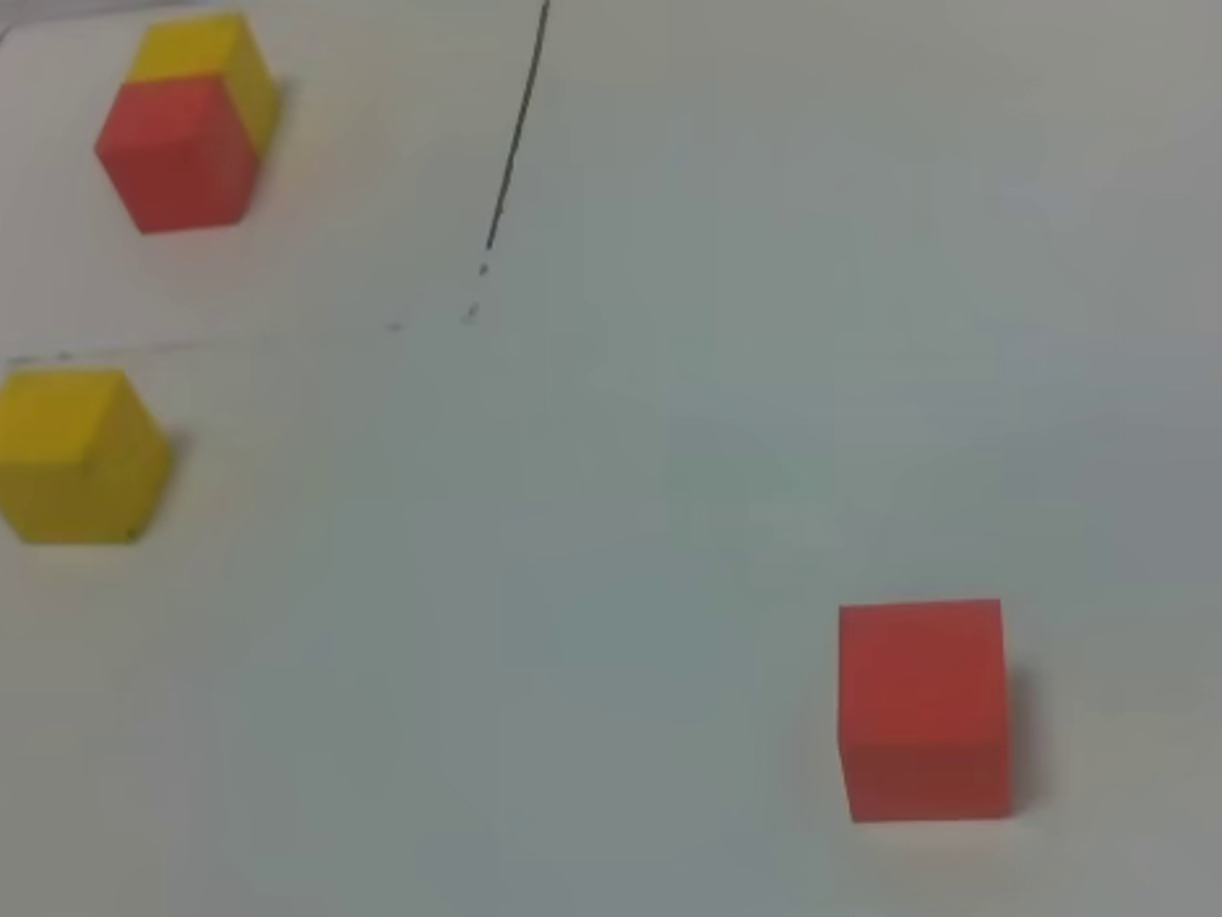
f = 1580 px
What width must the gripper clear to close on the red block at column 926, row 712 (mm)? 40 mm
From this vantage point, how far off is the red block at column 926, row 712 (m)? 0.373 m
